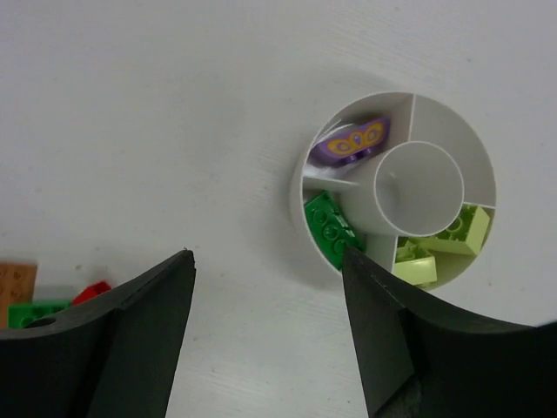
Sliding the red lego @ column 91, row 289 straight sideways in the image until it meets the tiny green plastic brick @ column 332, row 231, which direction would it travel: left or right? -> right
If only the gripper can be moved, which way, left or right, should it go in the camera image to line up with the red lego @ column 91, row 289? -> left
